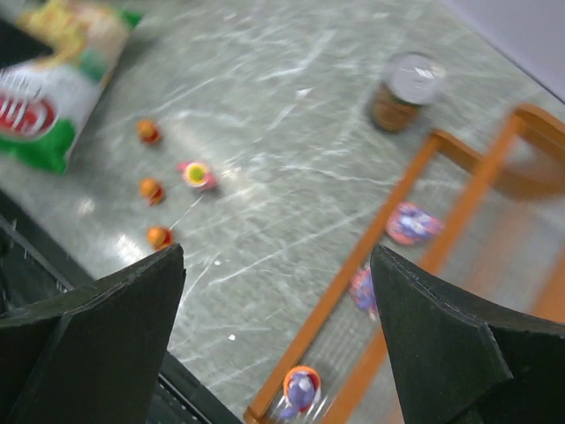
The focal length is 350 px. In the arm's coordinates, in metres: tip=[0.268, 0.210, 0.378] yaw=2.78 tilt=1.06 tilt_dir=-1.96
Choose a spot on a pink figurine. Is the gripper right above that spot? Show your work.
Pink figurine: pixel (197, 174)
Spot straight below the gripper: (276, 269)
Error right in the image ≈ -0.108 m
Error up in the image ≈ 0.125 m
Image right, in the arm's axes = (cos(yaw), sin(yaw)) = (cos(2.78), sin(2.78)) = (-0.935, 0.354)
Image up, in the arm's axes = (-sin(yaw), cos(yaw)) = (-0.354, -0.935)
Move = error right × image right + error up × image up = -0.108 × (-0.935, 0.354) + 0.125 × (-0.354, -0.935) = (0.057, -0.155) m
Target = tip + move = (0.268, 0.210) + (0.057, -0.155) = (0.325, 0.055) m
Distance to move = √(0.057² + (-0.155)²) = 0.165 m
Lined up (within 0.02 m)? 0.165 ≥ 0.02, so no
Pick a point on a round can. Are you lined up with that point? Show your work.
Round can: pixel (412, 79)
Spot straight below the gripper: (276, 269)
Error right in the image ≈ 0.175 m
Error up in the image ≈ 0.242 m
Image right, in the arm's axes = (cos(yaw), sin(yaw)) = (cos(2.78), sin(2.78)) = (-0.935, 0.354)
Image up, in the arm's axes = (-sin(yaw), cos(yaw)) = (-0.354, -0.935)
Move = error right × image right + error up × image up = 0.175 × (-0.935, 0.354) + 0.242 × (-0.354, -0.935) = (-0.249, -0.164) m
Target = tip + move = (0.268, 0.210) + (-0.249, -0.164) = (0.019, 0.046) m
Distance to move = √((-0.249)² + (-0.164)²) = 0.298 m
Lined up (within 0.02 m)? 0.298 ≥ 0.02, so no
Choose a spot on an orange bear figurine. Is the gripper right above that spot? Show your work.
Orange bear figurine: pixel (152, 190)
Spot straight below the gripper: (276, 269)
Error right in the image ≈ -0.172 m
Error up in the image ≈ 0.106 m
Image right, in the arm's axes = (cos(yaw), sin(yaw)) = (cos(2.78), sin(2.78)) = (-0.935, 0.354)
Image up, in the arm's axes = (-sin(yaw), cos(yaw)) = (-0.354, -0.935)
Move = error right × image right + error up × image up = -0.172 × (-0.935, 0.354) + 0.106 × (-0.354, -0.935) = (0.123, -0.160) m
Target = tip + move = (0.268, 0.210) + (0.123, -0.160) = (0.391, 0.050) m
Distance to move = √(0.123² + (-0.160)²) = 0.202 m
Lined up (within 0.02 m)? 0.202 ≥ 0.02, so no
